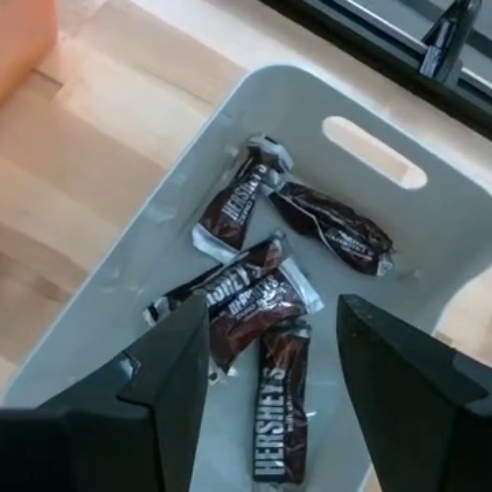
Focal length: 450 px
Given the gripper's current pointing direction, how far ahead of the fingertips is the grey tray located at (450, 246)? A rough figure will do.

approx. 4 in

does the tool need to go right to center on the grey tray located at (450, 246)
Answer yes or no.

yes

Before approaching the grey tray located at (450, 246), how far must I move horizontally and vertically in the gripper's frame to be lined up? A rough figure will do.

4 in to the right and 1 in down

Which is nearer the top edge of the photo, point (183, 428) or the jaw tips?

the jaw tips

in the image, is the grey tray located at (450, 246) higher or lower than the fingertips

higher

